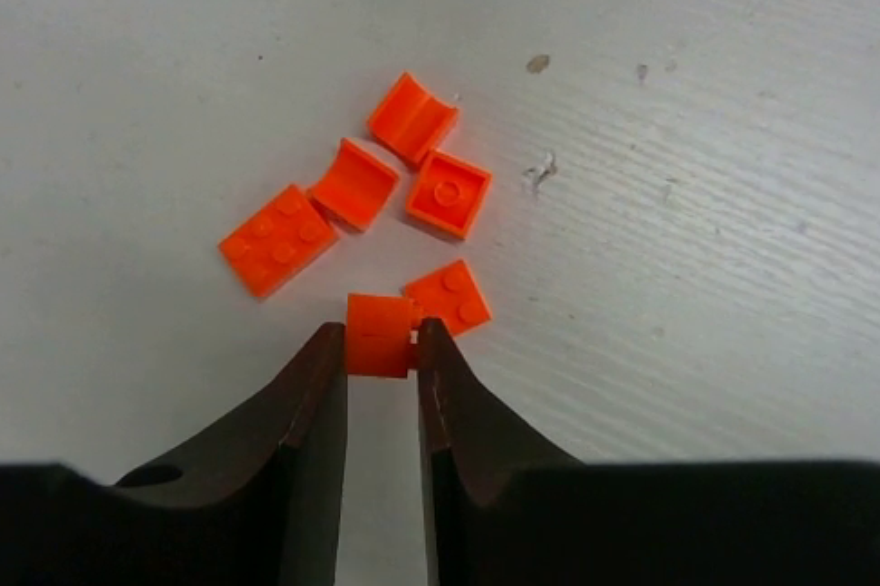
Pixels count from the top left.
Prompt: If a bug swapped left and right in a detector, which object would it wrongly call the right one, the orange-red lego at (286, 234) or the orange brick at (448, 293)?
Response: the orange-red lego

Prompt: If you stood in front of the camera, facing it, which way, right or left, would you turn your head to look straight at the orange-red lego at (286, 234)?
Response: right

